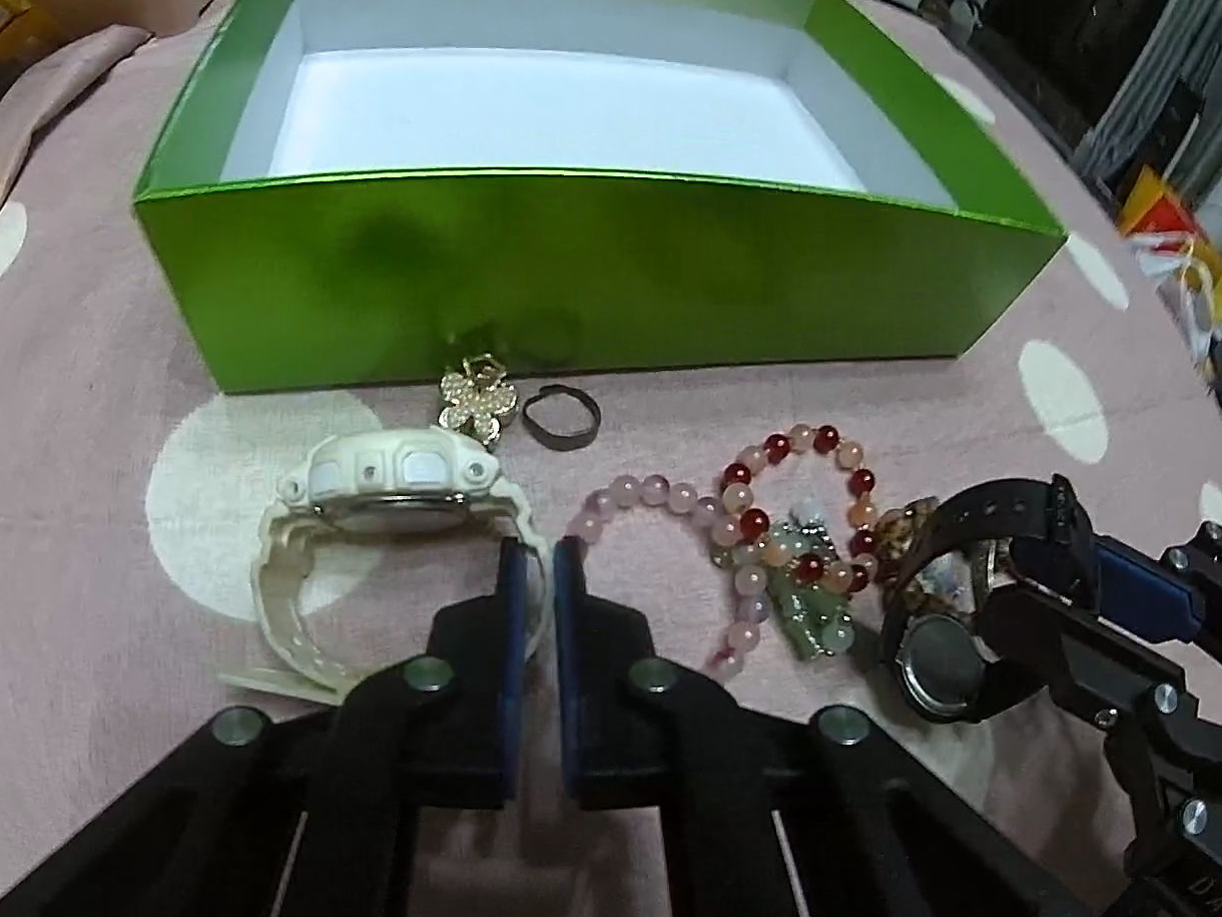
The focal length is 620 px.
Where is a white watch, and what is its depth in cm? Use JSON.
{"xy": [377, 524], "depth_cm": 13.4}
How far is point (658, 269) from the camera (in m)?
0.142
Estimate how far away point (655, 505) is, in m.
0.161
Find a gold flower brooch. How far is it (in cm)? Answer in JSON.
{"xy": [472, 399], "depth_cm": 15.7}
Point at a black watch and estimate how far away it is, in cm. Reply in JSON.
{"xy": [953, 644], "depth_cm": 13.1}
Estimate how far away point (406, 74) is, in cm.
25.4
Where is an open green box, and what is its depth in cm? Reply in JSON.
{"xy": [537, 264], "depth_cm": 13.5}
